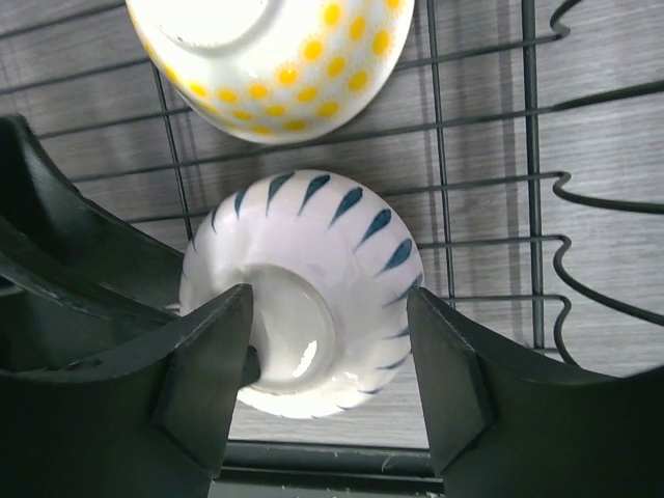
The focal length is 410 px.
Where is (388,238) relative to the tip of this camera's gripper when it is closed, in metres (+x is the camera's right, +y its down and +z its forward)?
(0.023, -0.022, 0.001)

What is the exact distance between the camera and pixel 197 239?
159 mm

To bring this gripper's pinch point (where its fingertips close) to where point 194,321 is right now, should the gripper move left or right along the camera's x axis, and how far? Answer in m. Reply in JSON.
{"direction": "left", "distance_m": 0.033}

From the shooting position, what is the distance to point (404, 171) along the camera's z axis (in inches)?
7.94

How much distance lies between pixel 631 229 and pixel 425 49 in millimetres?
125

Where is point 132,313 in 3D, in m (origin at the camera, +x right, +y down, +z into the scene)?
(-0.061, 0.020, 0.123)

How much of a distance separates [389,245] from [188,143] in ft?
0.453

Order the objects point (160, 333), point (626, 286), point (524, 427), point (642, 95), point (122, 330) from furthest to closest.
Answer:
1. point (626, 286)
2. point (642, 95)
3. point (122, 330)
4. point (160, 333)
5. point (524, 427)

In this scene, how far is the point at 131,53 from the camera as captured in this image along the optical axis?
219 mm

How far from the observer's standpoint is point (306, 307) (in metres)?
0.143

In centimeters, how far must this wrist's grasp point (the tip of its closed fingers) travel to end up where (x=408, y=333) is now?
3.4

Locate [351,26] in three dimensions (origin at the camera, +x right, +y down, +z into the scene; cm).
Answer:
(0.6, -7.8, 14.1)

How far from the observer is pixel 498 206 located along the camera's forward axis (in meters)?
0.195

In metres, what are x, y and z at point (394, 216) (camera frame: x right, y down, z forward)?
(0.024, -0.013, 0.159)

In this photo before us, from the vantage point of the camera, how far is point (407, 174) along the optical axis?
20.1cm

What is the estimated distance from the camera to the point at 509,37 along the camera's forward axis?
0.577 ft

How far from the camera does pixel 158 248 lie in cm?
20.0

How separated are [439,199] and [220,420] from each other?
0.465ft

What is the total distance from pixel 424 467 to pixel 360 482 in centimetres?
4.5

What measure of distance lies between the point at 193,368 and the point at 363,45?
0.127 metres

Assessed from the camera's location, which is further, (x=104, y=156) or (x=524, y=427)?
(x=104, y=156)

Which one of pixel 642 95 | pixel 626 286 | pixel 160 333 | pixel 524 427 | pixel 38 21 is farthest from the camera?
pixel 38 21

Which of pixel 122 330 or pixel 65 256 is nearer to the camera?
pixel 122 330

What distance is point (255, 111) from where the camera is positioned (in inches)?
6.31

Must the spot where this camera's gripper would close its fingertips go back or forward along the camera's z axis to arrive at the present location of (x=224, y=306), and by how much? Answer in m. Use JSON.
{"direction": "back", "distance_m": 0.031}

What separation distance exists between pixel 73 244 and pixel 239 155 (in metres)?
0.090

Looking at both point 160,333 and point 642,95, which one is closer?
point 160,333
